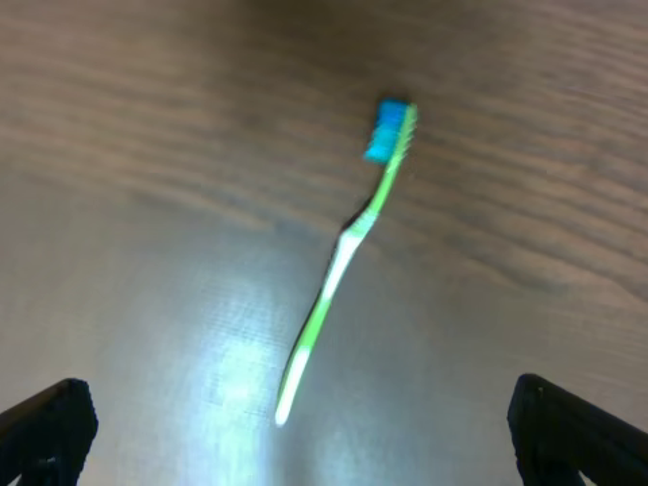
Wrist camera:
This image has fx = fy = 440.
From the viewpoint of this photo, point column 35, row 195 is 22.8 cm away.
From the viewpoint of this photo, point column 517, row 240 is 24.4 cm away.
The scene depth at point column 147, row 336 is 24.5 cm.
